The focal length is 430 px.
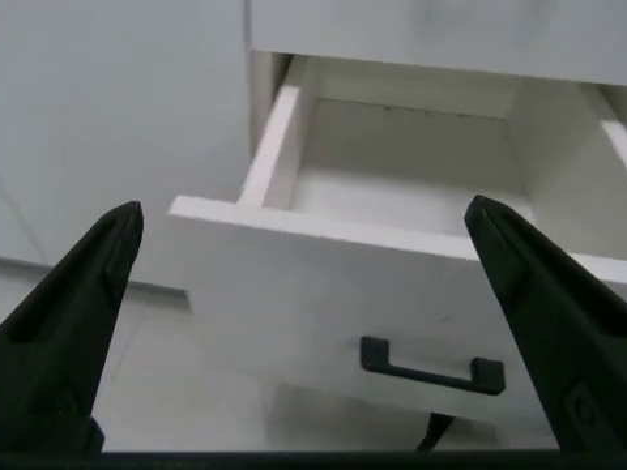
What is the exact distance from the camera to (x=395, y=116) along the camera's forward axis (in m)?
0.646

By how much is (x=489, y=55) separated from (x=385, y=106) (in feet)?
0.910

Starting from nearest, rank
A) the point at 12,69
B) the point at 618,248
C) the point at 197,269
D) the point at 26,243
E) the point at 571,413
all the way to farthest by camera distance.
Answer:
the point at 571,413 < the point at 197,269 < the point at 618,248 < the point at 12,69 < the point at 26,243

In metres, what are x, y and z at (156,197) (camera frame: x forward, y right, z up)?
(0.559, -0.213, 0.050)

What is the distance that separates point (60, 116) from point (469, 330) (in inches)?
19.41

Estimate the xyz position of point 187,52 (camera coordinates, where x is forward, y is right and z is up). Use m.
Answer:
(0.414, -0.125, 0.180)

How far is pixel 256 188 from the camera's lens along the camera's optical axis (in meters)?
0.337

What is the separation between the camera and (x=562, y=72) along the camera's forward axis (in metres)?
0.393

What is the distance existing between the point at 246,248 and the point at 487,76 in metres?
0.491

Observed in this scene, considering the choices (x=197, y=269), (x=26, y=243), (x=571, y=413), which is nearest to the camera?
(x=571, y=413)

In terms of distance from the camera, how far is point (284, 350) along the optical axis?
14.24 inches

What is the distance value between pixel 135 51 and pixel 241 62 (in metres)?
0.111

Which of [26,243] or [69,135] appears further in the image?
[26,243]

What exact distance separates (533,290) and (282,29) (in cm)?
35.9

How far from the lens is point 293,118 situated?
0.421 metres

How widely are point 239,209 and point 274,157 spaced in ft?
0.361

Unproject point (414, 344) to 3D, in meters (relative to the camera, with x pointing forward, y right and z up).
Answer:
(0.323, 0.074, -0.081)

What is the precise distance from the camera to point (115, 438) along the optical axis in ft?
2.108

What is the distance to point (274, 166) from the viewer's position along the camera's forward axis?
360 mm

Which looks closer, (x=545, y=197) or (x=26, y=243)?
(x=545, y=197)

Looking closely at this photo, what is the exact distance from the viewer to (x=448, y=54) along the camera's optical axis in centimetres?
39.1

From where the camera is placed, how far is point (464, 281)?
267 millimetres

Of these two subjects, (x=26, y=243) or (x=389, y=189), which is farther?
(x=26, y=243)
